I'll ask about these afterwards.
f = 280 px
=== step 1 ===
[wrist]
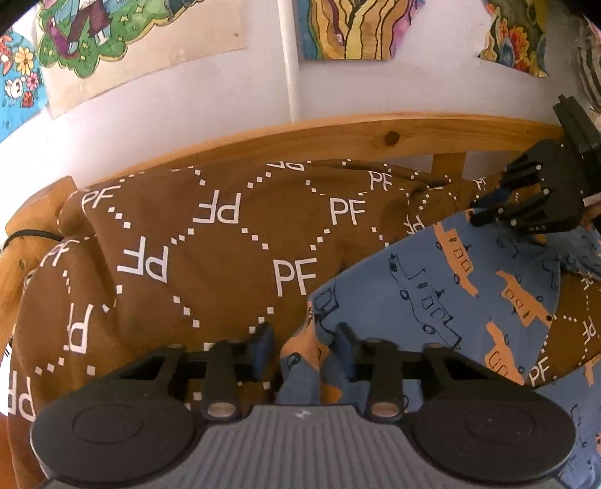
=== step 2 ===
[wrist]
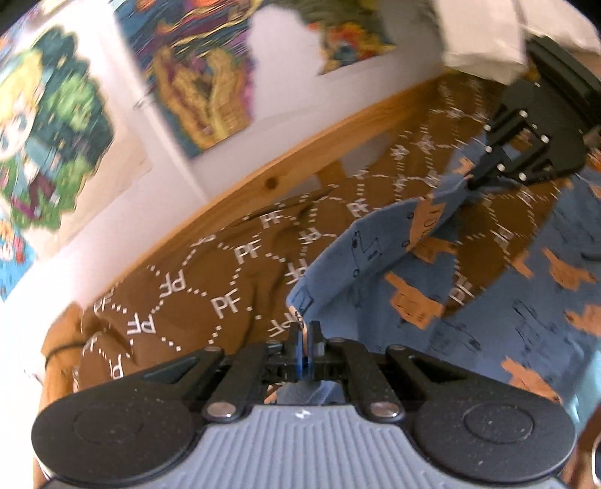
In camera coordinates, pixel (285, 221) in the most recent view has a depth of 377 mm.
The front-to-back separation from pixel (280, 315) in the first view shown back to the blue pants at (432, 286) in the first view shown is 52 mm.
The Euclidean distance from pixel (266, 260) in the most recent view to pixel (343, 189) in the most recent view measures 190 mm.
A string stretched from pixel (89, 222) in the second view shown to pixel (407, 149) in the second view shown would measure 562 mm.
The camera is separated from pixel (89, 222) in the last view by 347 mm.
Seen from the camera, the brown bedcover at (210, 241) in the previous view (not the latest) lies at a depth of 174 mm.
